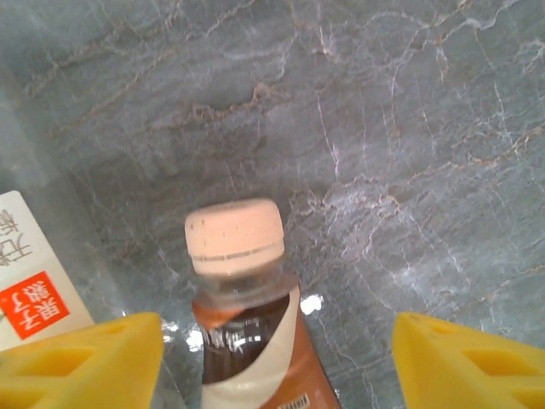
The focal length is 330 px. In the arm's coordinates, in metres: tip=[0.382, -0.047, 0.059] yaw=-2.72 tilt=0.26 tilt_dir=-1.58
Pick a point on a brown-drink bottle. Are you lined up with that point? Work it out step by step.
Brown-drink bottle: pixel (255, 375)
Going straight down, the gripper lands at: (274, 311)
Error right in the image ≈ -0.006 m
Error up in the image ≈ -0.019 m
Image right, in the arm's axes = (cos(yaw), sin(yaw)) = (cos(-2.72), sin(-2.72)) = (-0.912, -0.409)
Image up, in the arm's axes = (-sin(yaw), cos(yaw)) = (0.409, -0.912)
Move = error right × image right + error up × image up = -0.006 × (-0.912, -0.409) + (-0.019) × (0.409, -0.912) = (-0.002, 0.020) m
Target = tip + move = (0.382, -0.047) + (-0.002, 0.020) = (0.380, -0.027) m
Length of the move = √((-0.002)² + 0.020²) = 0.02010 m
Lined up (within 0.02 m)? 0.02010 ≥ 0.02, so no
